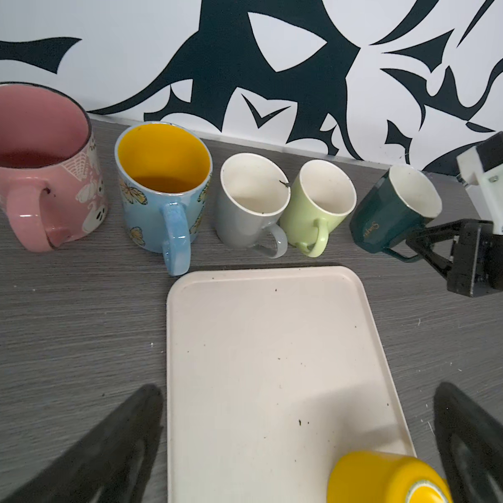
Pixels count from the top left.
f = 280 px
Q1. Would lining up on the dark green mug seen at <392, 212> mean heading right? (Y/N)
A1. Y

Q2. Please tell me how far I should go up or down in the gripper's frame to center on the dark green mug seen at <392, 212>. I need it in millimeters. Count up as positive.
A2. -40

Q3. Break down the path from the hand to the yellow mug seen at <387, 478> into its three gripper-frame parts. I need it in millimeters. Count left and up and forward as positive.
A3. -80, -185, +65

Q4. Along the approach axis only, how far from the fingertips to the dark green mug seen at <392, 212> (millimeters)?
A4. 266

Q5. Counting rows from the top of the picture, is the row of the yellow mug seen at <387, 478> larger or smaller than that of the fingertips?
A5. larger

